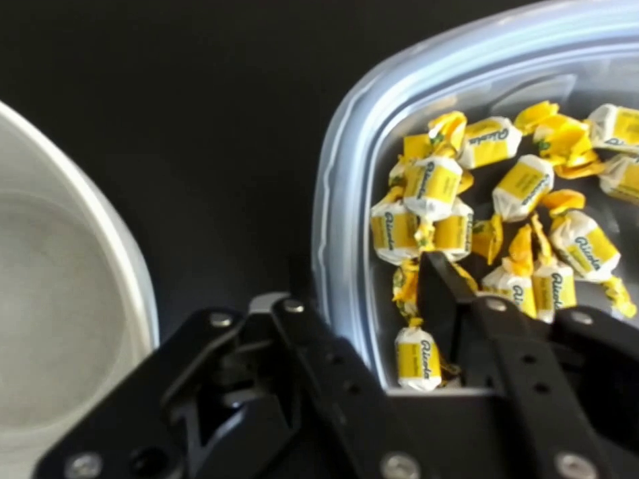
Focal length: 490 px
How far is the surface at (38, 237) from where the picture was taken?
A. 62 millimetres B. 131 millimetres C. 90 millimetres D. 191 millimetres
D. 191 millimetres
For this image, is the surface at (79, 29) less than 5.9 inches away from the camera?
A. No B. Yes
A. No
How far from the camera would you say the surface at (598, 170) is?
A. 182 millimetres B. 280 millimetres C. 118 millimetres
A. 182 millimetres
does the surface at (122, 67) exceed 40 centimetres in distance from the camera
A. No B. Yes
A. No
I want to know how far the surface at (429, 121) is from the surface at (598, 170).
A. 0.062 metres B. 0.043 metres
A. 0.062 metres
